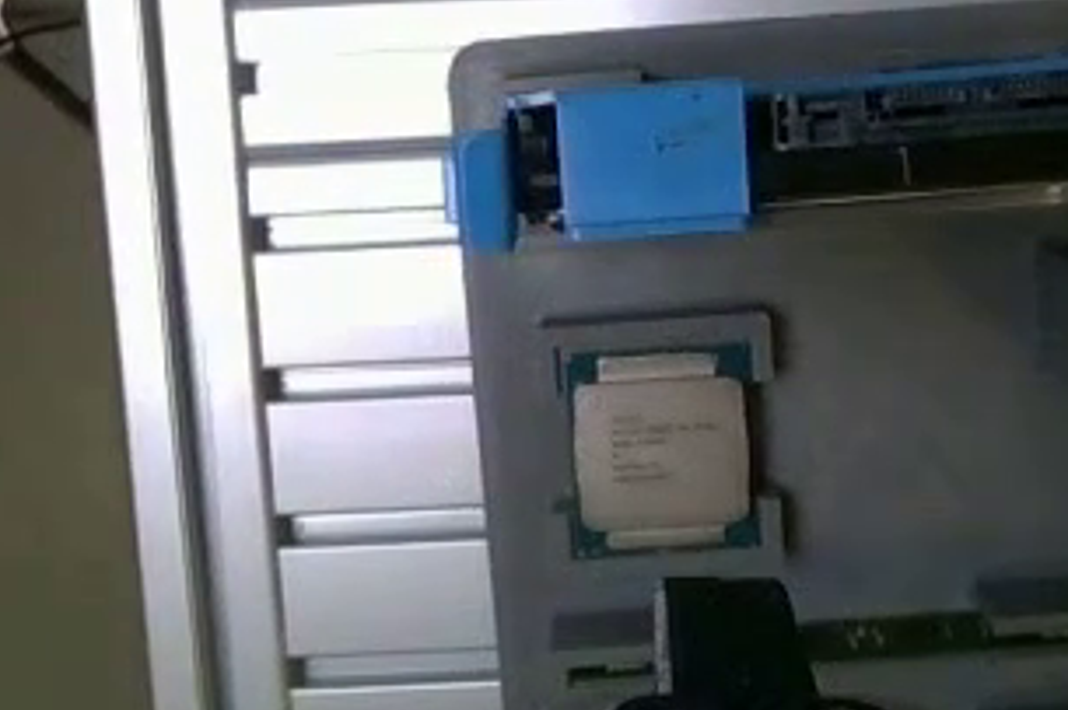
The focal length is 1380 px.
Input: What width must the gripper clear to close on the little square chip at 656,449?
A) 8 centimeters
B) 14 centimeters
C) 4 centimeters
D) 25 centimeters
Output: C)
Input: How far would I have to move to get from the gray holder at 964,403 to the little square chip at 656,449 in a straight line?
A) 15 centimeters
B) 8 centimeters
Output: B)
